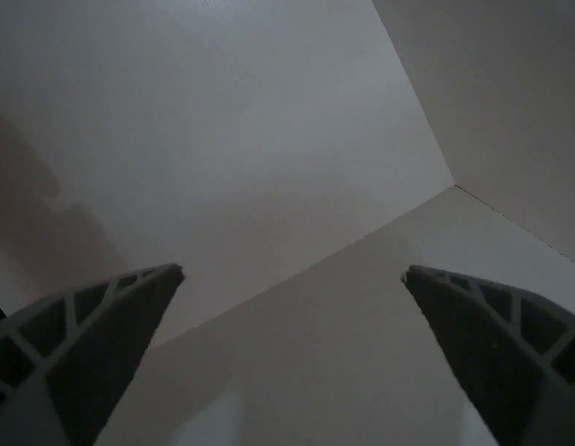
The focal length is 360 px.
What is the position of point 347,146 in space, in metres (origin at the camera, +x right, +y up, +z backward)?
(0.081, 0.101, -0.470)

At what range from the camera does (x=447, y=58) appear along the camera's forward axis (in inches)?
12.39

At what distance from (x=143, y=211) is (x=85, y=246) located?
0.11 m

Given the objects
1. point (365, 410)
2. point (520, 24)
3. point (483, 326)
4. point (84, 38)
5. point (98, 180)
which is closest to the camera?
point (483, 326)

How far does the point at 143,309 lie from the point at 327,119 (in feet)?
1.31

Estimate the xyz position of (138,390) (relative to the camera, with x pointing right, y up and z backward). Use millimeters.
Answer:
(-216, -247, -521)

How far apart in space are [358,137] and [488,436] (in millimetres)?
354

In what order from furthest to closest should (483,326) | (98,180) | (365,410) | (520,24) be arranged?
(98,180) > (365,410) > (520,24) > (483,326)

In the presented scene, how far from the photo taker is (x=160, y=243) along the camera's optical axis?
1.676ft

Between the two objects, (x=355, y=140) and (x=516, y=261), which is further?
(x=355, y=140)

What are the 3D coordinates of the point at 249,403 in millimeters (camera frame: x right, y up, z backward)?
(-42, -197, -395)

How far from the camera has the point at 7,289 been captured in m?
0.53

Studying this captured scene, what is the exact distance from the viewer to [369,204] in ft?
1.67

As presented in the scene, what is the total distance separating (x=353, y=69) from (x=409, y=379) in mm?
351

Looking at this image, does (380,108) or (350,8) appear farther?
(380,108)

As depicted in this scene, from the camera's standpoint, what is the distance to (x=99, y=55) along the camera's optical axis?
1.307 feet

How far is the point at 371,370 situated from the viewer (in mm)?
347

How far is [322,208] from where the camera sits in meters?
0.51

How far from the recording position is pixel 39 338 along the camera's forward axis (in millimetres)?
75

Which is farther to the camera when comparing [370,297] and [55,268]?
[55,268]

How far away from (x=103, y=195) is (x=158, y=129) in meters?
0.12

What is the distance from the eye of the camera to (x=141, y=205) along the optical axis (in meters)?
0.48

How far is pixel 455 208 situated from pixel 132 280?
1.493 feet
